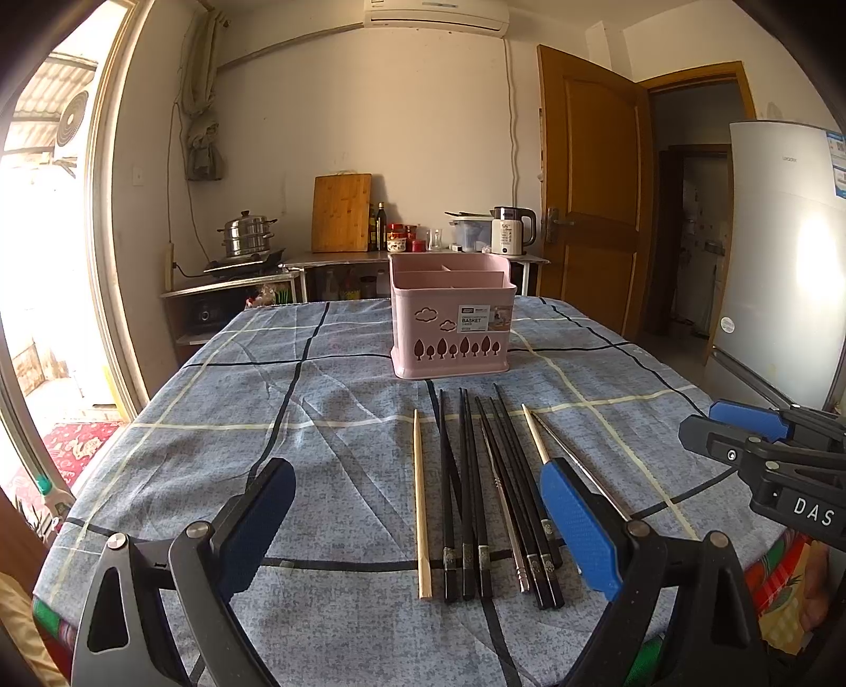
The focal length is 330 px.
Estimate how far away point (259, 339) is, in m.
0.515
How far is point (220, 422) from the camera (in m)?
0.300
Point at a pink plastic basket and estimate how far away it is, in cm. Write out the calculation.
Position in the image: (450, 302)
Edges: (392, 316), (511, 314)
Apparent size = sqrt((511 - 392)^2 + (316 - 314)^2) = 119 px
Real size ≈ 14.4 cm
Depth = focal length * real size / apparent size = 330 * 14.4 / 119 = 39.9 cm
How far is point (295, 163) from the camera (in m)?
1.442
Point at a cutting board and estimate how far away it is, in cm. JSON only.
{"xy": [342, 196], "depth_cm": 152.4}
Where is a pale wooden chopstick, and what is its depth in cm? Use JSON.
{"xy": [424, 571], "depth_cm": 16.8}
